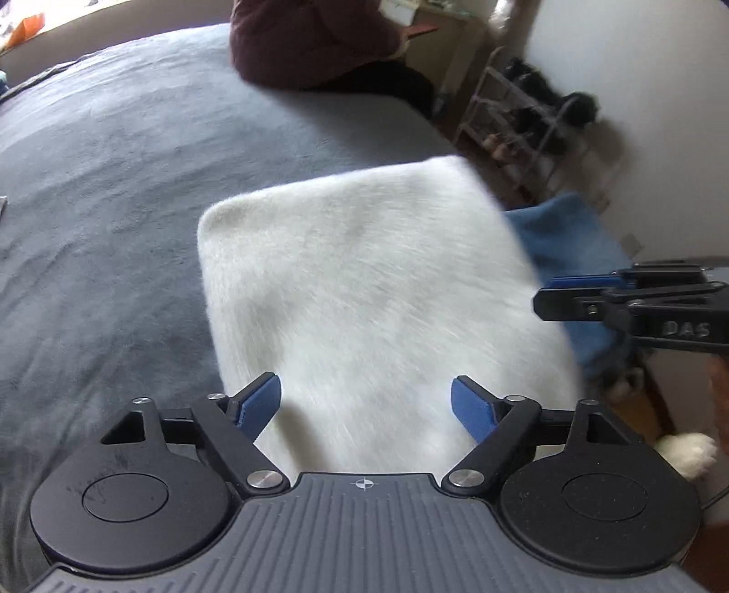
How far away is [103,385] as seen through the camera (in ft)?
0.879

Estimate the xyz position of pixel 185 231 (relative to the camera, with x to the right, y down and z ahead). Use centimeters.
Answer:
(-23.4, -9.0, 38.3)

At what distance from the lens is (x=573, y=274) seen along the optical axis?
310 mm

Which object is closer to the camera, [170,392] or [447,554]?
[447,554]

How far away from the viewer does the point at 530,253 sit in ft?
1.028

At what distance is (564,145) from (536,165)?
0.222 meters

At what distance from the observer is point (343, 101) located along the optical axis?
0.637 metres

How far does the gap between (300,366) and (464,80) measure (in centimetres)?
185.3

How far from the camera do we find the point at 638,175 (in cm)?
90.6

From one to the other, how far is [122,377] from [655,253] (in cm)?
153.3

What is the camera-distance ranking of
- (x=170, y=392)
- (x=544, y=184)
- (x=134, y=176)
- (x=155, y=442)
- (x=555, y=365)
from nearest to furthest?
(x=155, y=442) → (x=555, y=365) → (x=170, y=392) → (x=134, y=176) → (x=544, y=184)

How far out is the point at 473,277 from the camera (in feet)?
0.714

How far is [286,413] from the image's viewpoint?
0.548ft

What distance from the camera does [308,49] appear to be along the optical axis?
0.598 metres

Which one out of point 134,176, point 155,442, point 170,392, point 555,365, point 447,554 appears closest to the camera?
point 447,554

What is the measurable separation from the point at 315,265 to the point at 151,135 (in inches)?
20.21

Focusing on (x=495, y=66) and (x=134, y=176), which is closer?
(x=134, y=176)

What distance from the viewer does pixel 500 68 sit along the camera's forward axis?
116.6cm

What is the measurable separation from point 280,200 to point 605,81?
1.418 meters

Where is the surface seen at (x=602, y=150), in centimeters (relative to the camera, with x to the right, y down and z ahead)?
(94.5, -60.5, 101.7)

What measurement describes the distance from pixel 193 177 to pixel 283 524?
50.7 centimetres

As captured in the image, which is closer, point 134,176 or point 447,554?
point 447,554

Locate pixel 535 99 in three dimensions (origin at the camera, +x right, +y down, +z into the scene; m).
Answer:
(0.661, -0.791, 1.034)
